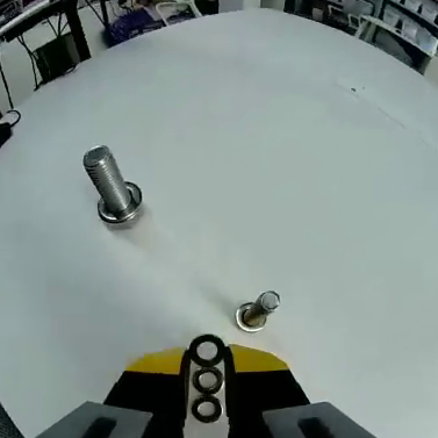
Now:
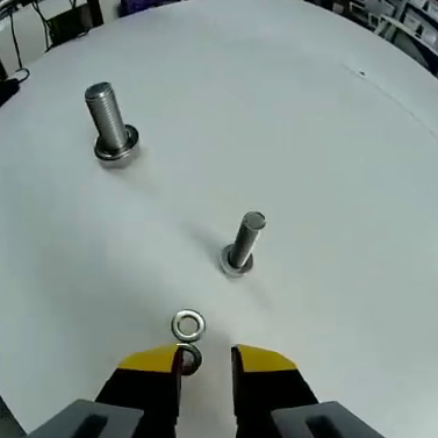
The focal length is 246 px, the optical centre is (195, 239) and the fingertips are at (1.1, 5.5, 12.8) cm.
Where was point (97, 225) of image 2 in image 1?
[109, 290]
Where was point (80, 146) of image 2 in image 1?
[82, 203]
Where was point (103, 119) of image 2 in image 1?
[105, 184]
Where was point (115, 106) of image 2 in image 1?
[116, 170]
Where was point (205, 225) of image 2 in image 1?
[216, 284]
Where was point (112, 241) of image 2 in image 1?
[126, 305]
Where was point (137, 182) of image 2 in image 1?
[144, 244]
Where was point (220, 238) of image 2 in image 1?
[232, 294]
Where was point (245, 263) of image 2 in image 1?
[259, 319]
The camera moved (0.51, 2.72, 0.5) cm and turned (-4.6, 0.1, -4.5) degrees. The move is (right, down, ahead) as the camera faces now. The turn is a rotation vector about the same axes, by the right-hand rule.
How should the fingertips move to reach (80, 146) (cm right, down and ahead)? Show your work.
Same point in image 1: (82, 203)
Lens distortion: too large to triangulate
Depth ≈ 19.1 cm
Right of the camera ≈ -10.3 cm
Down from the camera ≈ -8.3 cm
From the fingertips = (right, down, depth) - fingertips = (-10.3, -8.3, 19.1) - (1.1, 5.5, 12.8) = (-11.4, -13.8, 6.3) cm
Between the fingers? no
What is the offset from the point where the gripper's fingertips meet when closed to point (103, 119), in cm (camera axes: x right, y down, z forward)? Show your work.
Same point in image 1: (105, 184)
Lens distortion: too large to triangulate
Depth ≈ 13.9 cm
Right of the camera ≈ -6.0 cm
Down from the camera ≈ -7.9 cm
From the fingertips = (right, down, depth) - fingertips = (-6.0, -7.9, 13.9) - (1.1, 5.5, 12.8) = (-7.1, -13.4, 1.1) cm
Between the fingers? no
